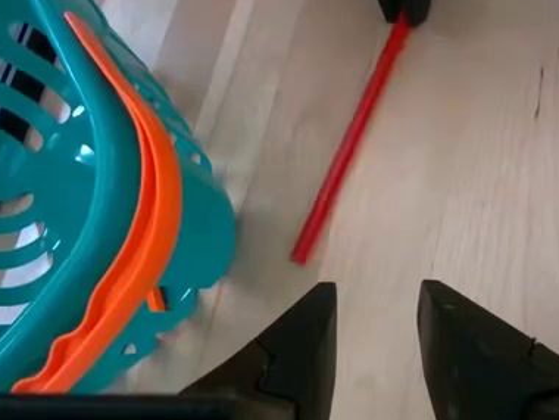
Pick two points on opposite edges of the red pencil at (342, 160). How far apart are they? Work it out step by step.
True size ≈ 12.2 cm
Endpoints: (297, 263), (405, 18)
Size in the image = √((405 - 297)² + (263 - 18)²) = 268 px
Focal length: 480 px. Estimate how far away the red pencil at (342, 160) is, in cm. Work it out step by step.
Depth = focal length · true size / size in the image = 480 · 12.2 / 268 = 21.9 cm
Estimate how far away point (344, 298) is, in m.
0.195
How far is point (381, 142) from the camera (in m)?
0.208
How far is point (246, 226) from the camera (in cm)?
22.3
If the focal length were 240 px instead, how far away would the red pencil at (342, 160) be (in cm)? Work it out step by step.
Depth = focal length · true size / size in the image = 240 · 12.2 / 268 = 10.9 cm
